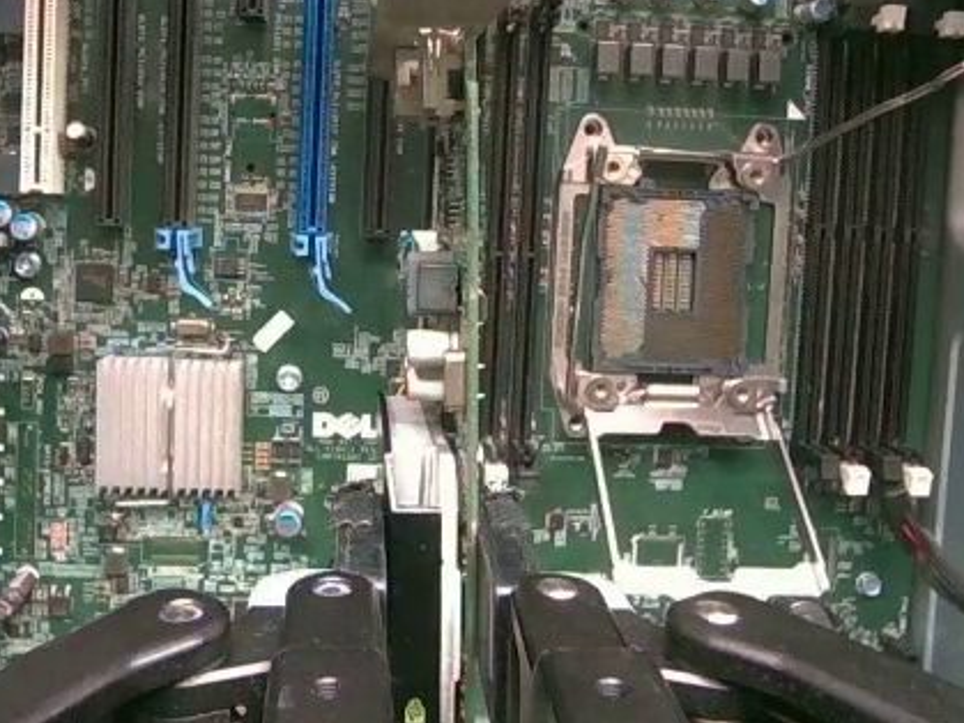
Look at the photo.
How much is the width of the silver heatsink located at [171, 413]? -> 4.4 centimetres
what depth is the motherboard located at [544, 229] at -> 28.7 centimetres
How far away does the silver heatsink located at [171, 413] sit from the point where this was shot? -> 27.9 centimetres
